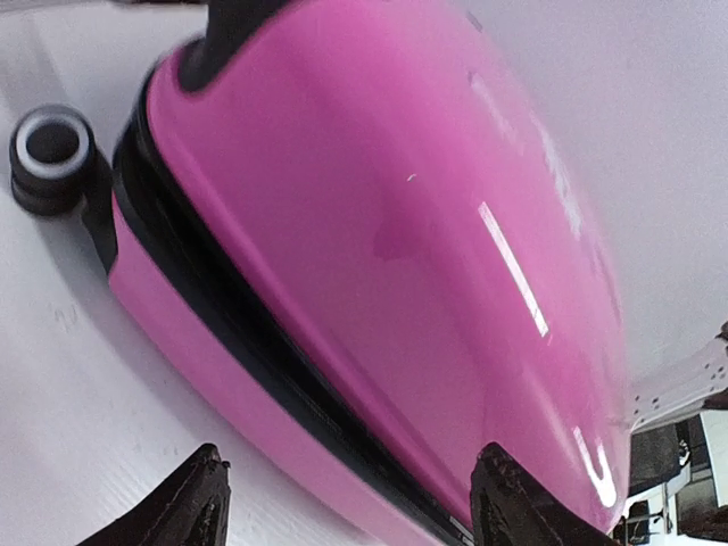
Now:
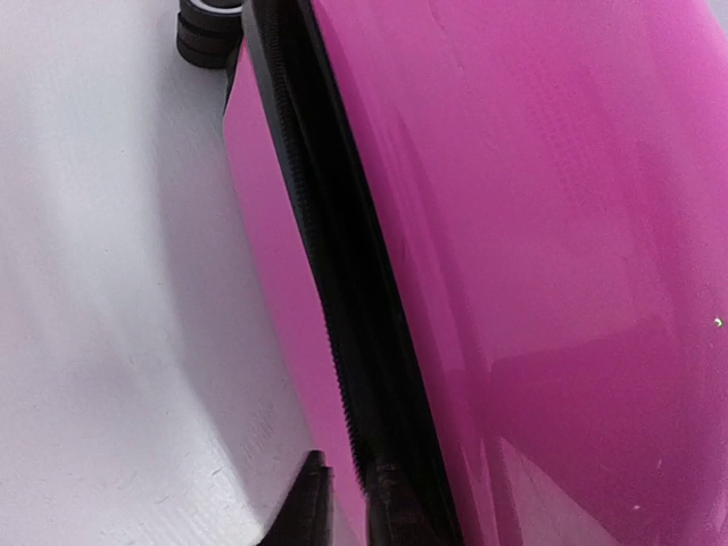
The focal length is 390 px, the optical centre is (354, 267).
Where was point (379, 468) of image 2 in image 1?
on the gripper
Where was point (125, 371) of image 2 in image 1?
out of view
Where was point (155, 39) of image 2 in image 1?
out of view
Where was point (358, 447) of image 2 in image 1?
on the gripper
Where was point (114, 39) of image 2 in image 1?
out of view
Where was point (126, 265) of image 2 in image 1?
out of view
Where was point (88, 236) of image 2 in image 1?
out of view
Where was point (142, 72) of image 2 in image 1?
out of view
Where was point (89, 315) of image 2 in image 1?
out of view
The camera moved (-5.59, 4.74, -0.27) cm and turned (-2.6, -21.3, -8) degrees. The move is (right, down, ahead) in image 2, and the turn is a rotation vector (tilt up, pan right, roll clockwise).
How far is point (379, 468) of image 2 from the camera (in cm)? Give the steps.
In image 1: it moves with the camera, so can't triangulate
Estimated depth ≈ 8.1 cm
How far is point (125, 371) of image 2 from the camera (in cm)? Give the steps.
In image 1: out of view, so can't triangulate
Estimated depth ≈ 16.2 cm
